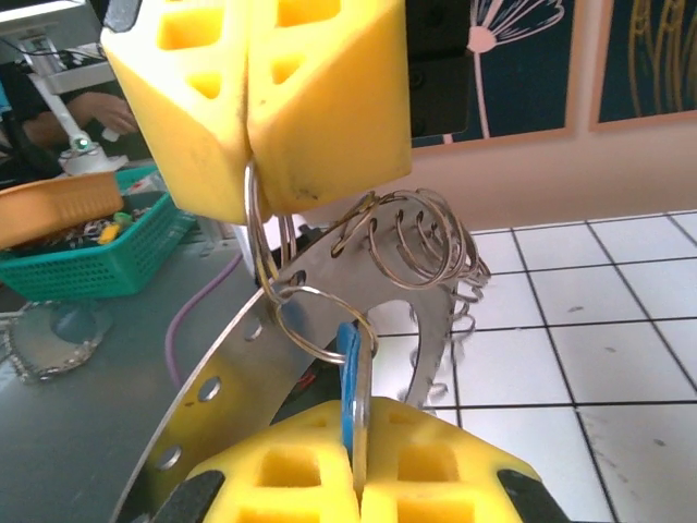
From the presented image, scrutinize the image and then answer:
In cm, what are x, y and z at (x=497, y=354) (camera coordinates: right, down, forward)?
(15.2, 9.0, 43.8)

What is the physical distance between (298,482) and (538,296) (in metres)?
0.482

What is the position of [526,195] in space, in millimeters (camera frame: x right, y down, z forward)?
(275, -109, 661)

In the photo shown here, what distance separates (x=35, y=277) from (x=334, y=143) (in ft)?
2.386

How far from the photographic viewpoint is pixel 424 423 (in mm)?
77

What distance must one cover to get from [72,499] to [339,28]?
1.593ft

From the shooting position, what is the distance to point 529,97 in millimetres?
593

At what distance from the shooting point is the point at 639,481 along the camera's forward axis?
0.315 meters

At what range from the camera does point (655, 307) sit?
1.468 ft

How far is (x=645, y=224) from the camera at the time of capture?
0.567 meters

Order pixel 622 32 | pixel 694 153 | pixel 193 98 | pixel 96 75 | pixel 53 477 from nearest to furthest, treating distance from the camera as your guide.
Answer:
pixel 193 98 → pixel 53 477 → pixel 622 32 → pixel 694 153 → pixel 96 75

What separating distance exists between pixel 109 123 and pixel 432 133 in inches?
48.73

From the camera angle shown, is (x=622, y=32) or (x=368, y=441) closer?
(x=368, y=441)

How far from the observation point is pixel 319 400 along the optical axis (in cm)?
42.9

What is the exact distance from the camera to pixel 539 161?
2.086ft

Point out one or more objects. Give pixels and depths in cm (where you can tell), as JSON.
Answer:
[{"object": "green basket", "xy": [86, 256], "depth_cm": 59.5}, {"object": "loose chain", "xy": [44, 349]}, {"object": "small blue-headed key", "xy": [351, 365], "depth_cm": 7.8}]

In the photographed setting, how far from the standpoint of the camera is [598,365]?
0.404 m

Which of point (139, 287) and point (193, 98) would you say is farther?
point (139, 287)
